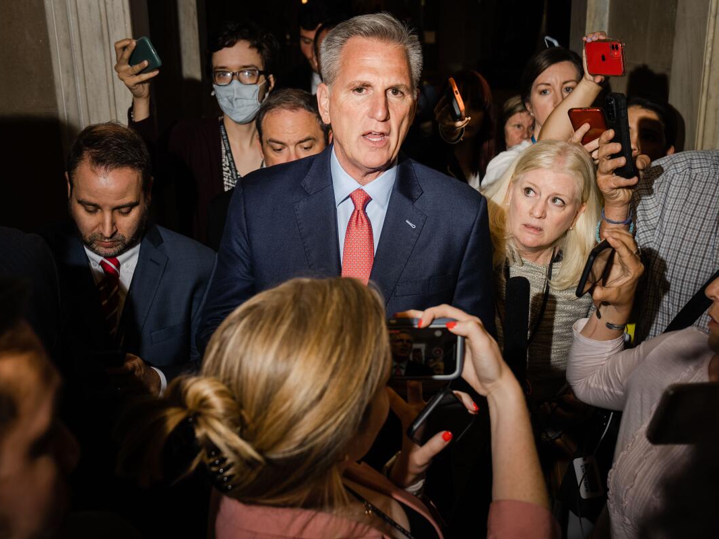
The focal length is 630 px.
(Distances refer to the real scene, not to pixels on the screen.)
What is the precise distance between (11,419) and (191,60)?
4.70 metres

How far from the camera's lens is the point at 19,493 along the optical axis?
2.73ft

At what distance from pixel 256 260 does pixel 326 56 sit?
66cm

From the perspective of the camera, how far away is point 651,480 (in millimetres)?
1357

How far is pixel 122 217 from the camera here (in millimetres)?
2272

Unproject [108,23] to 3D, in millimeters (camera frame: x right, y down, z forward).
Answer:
(-1291, -1263, 3263)

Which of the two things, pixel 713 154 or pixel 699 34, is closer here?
pixel 713 154

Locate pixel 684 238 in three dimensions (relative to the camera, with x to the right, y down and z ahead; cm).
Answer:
(121, -12, 231)

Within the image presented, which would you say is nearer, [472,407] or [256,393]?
[256,393]

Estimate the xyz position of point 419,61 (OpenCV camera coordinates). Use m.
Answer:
(0.19, -0.64, 1.94)

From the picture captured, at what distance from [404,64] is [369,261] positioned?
0.59m

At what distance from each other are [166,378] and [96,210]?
65 centimetres

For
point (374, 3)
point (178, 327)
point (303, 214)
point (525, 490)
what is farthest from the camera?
point (374, 3)

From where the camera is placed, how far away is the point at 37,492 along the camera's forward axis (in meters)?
0.86

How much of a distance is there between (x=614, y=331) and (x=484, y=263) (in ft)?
1.41

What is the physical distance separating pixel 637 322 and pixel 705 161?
67 centimetres

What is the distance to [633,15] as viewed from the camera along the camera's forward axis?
4177mm

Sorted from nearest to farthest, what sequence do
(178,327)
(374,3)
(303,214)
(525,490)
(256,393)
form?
1. (256,393)
2. (525,490)
3. (303,214)
4. (178,327)
5. (374,3)

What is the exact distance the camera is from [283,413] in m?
1.05

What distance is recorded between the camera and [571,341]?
2353 mm

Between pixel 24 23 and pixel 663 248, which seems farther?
pixel 24 23

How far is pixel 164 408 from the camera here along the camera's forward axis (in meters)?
1.08

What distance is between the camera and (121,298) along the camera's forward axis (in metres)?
2.30
